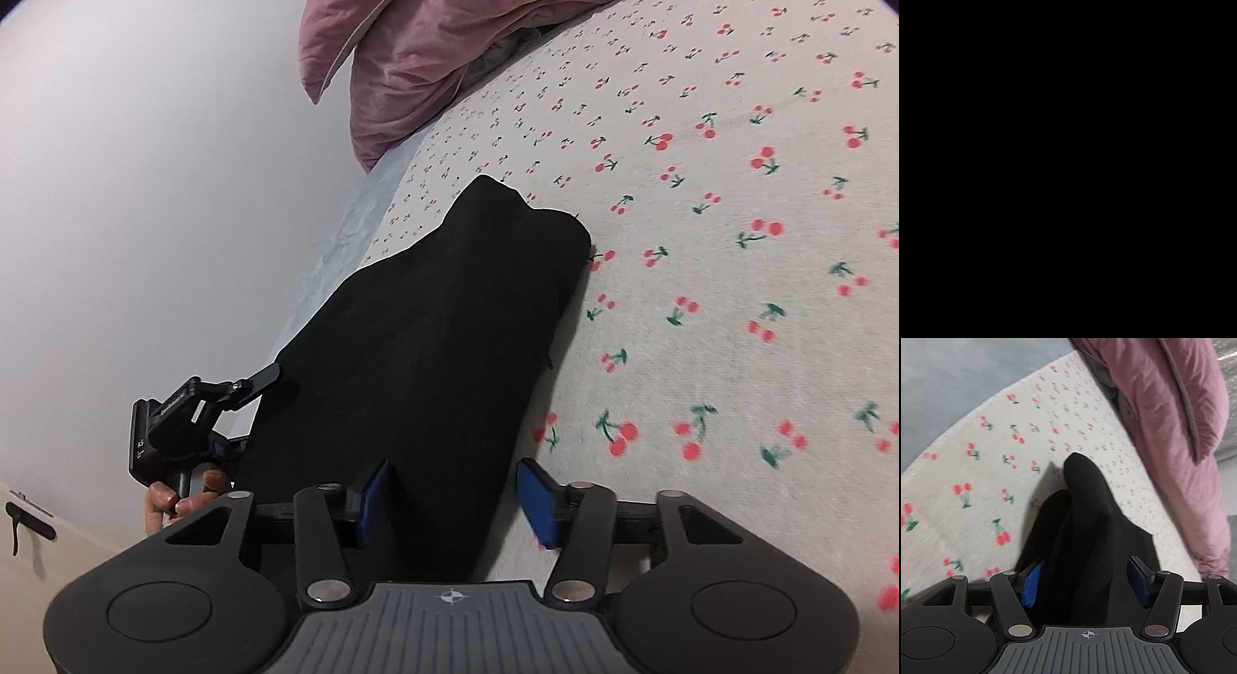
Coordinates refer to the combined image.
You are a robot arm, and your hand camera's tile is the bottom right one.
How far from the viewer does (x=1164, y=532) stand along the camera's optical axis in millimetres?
577

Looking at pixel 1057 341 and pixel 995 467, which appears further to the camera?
pixel 1057 341

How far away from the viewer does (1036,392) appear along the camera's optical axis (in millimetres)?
236

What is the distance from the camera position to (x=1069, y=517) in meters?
0.18

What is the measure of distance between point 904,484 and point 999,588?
0.221ft

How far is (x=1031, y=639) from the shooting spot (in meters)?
0.06

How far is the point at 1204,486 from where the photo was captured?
2.296 feet

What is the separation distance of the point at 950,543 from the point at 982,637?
66 mm

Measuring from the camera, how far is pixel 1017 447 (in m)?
0.18

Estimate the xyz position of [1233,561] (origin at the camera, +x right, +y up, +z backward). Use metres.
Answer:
(1.301, -0.452, -1.468)

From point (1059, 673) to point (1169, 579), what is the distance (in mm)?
65

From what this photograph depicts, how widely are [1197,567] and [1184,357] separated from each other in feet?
3.25

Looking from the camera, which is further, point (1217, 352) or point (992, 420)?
point (1217, 352)

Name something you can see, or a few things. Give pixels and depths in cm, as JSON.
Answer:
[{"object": "pink duvet", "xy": [1167, 383], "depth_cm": 47.5}]

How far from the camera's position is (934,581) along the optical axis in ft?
0.30

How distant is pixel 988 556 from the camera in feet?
0.42

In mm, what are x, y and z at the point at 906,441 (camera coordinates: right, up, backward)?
(-86, 33, -96)

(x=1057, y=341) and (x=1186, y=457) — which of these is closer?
(x=1057, y=341)
